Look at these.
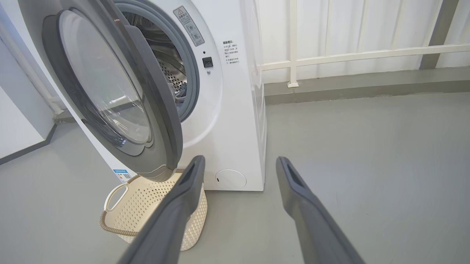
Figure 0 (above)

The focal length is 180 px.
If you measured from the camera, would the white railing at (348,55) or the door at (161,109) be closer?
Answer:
The door.
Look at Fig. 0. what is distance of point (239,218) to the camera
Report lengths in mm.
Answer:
565 millimetres.
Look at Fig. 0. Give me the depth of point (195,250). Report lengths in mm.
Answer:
499 millimetres.
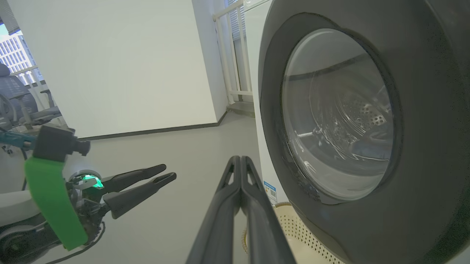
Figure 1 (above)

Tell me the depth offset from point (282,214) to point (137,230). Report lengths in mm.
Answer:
119 millimetres.
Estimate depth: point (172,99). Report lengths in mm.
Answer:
1609 millimetres.
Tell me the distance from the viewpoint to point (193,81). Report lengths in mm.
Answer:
1527 millimetres.
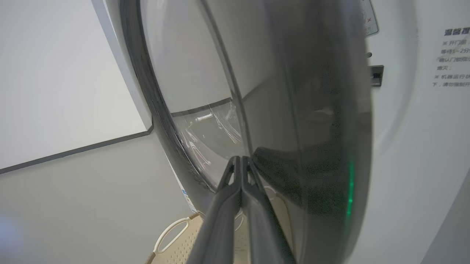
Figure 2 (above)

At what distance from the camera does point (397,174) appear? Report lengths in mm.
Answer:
190 millimetres.
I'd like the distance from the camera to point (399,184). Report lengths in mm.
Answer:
194 millimetres.
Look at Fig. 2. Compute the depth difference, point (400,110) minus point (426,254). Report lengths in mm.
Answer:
-39 millimetres.
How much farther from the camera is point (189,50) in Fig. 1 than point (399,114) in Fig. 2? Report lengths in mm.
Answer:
1256 millimetres.
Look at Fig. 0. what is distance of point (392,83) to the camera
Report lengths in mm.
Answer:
1075 millimetres.
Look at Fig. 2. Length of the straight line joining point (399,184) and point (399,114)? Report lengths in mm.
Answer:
82 millimetres.
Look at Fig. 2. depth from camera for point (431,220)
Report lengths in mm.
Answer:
189 millimetres.
